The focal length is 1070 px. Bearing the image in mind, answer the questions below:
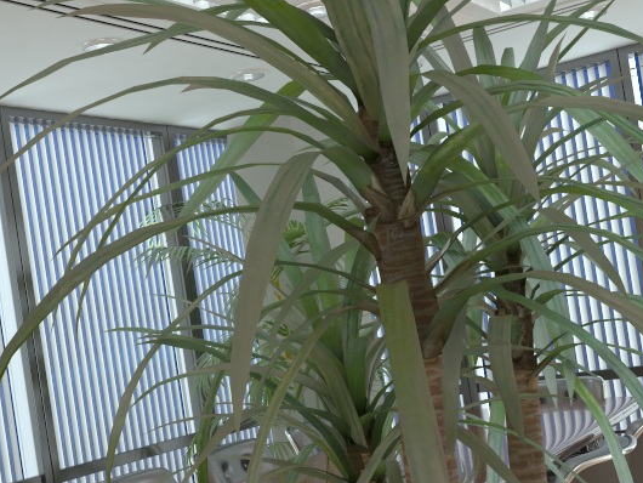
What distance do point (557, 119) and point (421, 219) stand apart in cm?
133

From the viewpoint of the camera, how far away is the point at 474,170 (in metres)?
1.06

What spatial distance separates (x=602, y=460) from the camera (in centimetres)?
362

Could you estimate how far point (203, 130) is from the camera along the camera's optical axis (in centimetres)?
95

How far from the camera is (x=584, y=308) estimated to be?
7.99m

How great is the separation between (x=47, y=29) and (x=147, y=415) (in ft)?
10.3

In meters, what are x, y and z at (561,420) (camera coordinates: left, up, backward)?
(-1.24, -0.93, -5.53)

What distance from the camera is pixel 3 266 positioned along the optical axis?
645 cm

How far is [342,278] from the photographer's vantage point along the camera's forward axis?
7.74 metres

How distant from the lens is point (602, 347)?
1.03m

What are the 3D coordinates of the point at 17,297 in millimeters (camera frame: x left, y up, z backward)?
(1834, -341, -6393)

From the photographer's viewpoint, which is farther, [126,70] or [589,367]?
[589,367]

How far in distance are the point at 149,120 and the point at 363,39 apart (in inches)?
273

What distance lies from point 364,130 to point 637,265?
7.26m

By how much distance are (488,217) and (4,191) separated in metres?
5.69

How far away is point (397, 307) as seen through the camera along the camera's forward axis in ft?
2.66

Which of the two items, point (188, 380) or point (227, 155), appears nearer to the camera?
point (227, 155)

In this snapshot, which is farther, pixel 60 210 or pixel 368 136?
pixel 60 210

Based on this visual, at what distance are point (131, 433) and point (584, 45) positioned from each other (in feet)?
13.4

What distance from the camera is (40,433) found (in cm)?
634

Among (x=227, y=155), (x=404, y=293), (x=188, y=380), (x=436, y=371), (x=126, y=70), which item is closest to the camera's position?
(x=404, y=293)

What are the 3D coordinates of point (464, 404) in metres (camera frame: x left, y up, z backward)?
(-1.12, -1.29, -8.38)

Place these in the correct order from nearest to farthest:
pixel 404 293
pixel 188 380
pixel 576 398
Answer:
pixel 404 293, pixel 576 398, pixel 188 380
